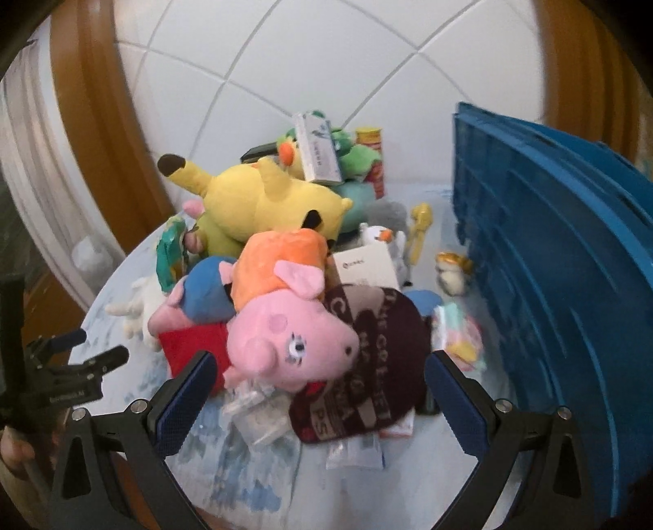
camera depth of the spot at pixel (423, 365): 11.1 inches
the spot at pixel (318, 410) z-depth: 10.5 inches
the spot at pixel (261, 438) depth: 11.0 inches
